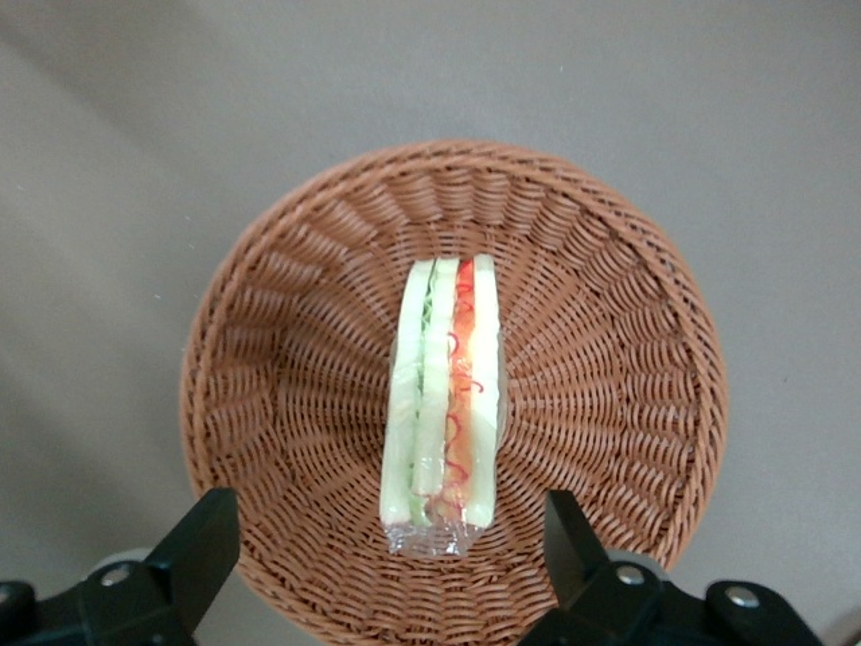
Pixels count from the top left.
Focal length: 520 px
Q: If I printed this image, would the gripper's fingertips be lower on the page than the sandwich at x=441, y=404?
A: Yes.
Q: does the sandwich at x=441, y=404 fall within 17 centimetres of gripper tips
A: Yes.
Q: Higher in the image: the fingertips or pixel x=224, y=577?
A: The fingertips.
